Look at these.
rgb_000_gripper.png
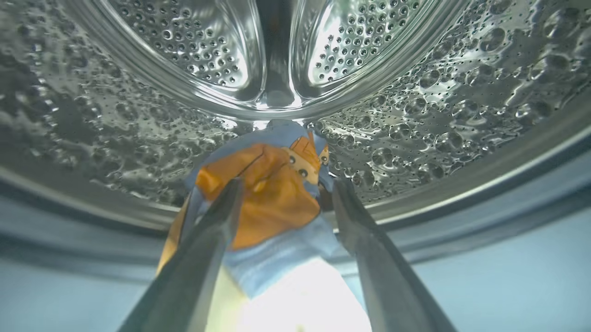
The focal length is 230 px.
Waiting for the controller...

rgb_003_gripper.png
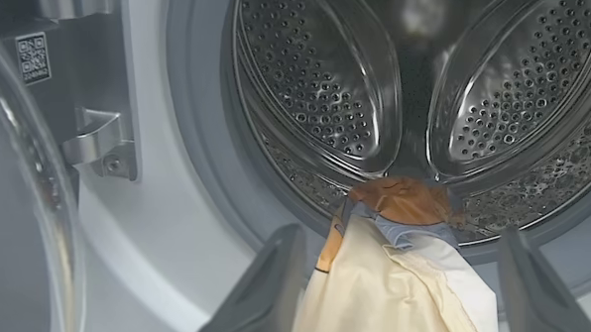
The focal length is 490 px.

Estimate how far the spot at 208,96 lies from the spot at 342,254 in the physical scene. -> Around 14.7 cm.
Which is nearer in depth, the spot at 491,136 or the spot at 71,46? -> The spot at 71,46.
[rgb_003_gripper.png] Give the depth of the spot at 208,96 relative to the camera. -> Around 29.1 cm.
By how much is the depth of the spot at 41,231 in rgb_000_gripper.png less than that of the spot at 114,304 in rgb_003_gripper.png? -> 24.5 cm.
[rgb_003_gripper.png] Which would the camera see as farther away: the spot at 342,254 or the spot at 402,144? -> The spot at 402,144.
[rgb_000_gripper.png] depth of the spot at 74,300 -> Around 11.4 cm.
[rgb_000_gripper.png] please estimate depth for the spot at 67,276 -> Around 11.7 cm.
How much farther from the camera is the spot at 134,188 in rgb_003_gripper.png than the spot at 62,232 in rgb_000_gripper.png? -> 20.7 cm.
